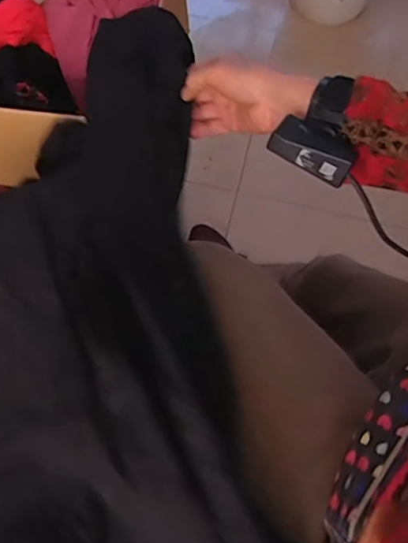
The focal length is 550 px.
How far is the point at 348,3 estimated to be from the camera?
4.788ft

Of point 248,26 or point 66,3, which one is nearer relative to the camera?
point 66,3

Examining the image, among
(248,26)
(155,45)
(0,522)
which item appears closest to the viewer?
(0,522)

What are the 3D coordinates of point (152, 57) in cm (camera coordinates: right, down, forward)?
(-5.4, -22.5, 55.9)

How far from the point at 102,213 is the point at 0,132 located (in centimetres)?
17.1

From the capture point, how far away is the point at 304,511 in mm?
425

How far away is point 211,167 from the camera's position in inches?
51.45

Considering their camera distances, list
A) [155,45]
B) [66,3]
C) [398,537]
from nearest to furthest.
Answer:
[398,537] → [155,45] → [66,3]

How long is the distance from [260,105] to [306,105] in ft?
0.138

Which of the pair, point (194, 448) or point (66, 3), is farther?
point (66, 3)

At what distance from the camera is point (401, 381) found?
0.439 metres

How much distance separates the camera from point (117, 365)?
0.447 meters

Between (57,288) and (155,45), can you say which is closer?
(57,288)

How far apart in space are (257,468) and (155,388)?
97 mm

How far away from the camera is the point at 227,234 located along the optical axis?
48.09 inches

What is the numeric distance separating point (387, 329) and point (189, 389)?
11.54 inches

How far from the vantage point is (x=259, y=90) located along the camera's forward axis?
48.0 centimetres

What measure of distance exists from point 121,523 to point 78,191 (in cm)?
29.0

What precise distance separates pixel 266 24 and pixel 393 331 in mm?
1211

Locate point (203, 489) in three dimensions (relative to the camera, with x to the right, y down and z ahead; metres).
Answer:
(-0.002, 0.157, 0.413)

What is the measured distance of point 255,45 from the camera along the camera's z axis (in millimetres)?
1608

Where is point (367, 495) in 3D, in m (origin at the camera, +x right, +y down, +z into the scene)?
(0.107, 0.147, 0.385)

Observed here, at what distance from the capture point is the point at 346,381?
20.85 inches
